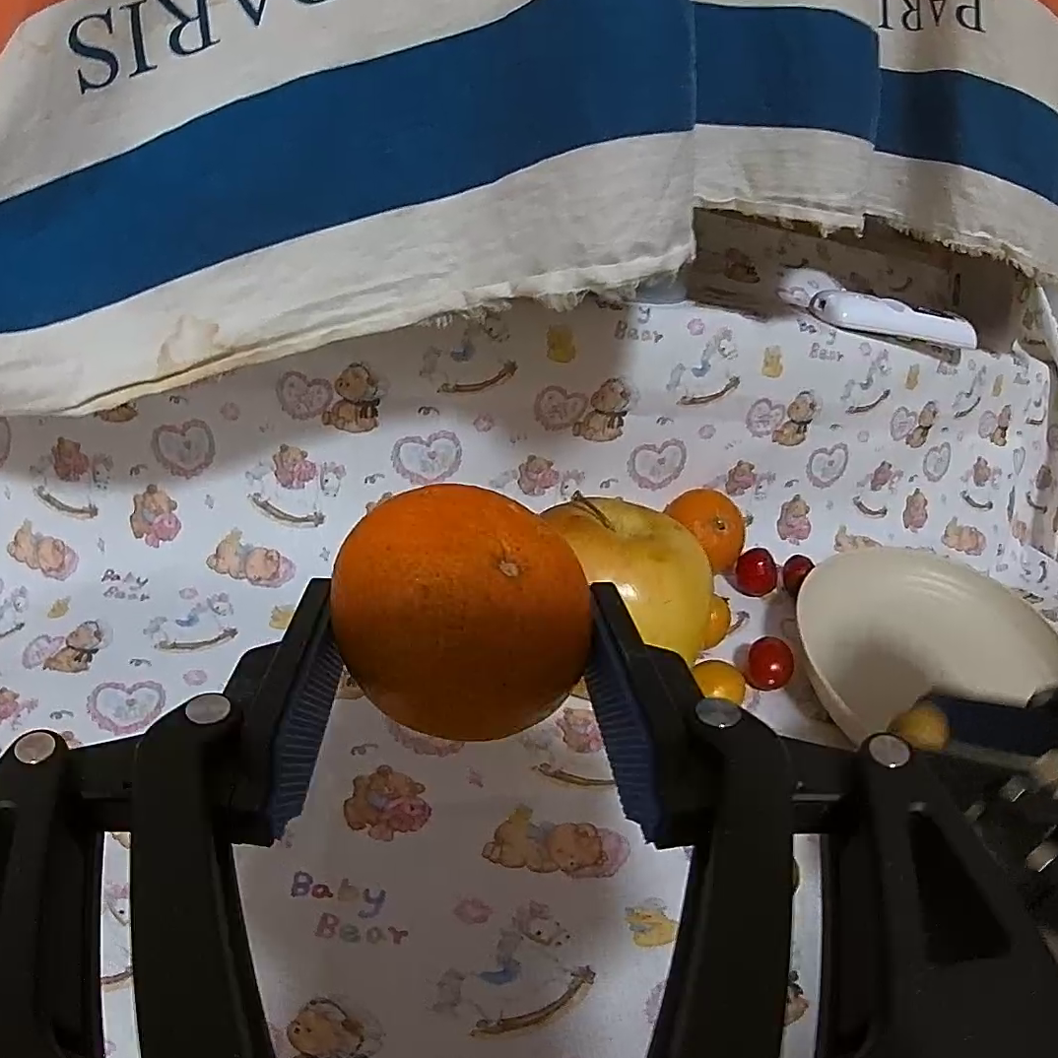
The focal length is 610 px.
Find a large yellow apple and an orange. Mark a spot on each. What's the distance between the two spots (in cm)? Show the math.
Large yellow apple: at (626, 543), depth: about 22.4 cm
Orange: at (461, 605), depth: about 9.4 cm
Offset across the image: about 6.6 cm
Depth offset = 22.4 - 9.4 = 13.0 cm
Total distance = sqrt(offset across the image^2 + depth offset^2) = sqrt(6.6^2 + 13.0^2) = 14.6 cm
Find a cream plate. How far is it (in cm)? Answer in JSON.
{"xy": [893, 627], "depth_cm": 25.9}
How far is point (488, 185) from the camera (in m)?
0.209
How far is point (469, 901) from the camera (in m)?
0.150
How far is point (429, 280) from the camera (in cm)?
22.7
